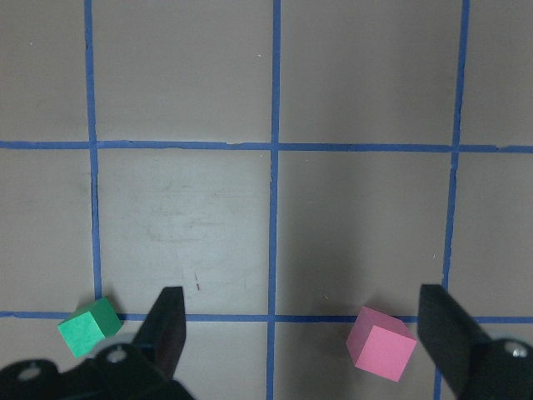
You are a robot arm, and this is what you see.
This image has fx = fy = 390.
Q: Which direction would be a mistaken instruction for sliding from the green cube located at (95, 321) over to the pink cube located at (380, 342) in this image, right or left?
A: Left
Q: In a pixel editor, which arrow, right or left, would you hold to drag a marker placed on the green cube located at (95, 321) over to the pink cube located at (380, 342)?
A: Right
